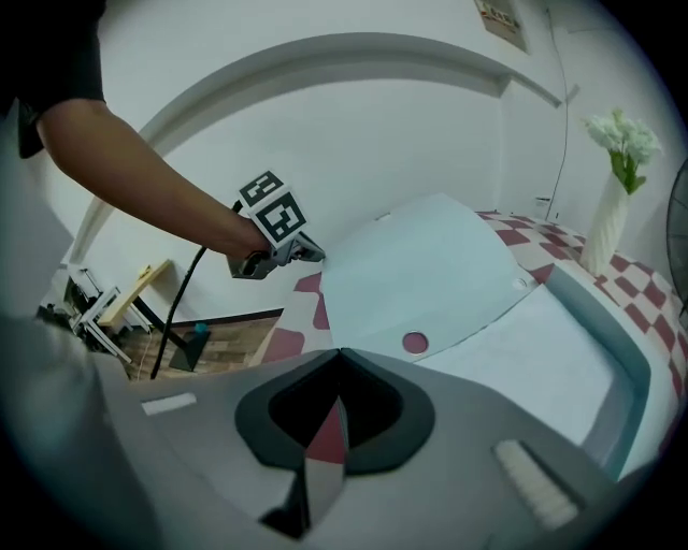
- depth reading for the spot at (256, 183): 19.2 cm
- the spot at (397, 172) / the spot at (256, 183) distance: 71.1 cm
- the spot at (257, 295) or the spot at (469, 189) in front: The spot at (469, 189)
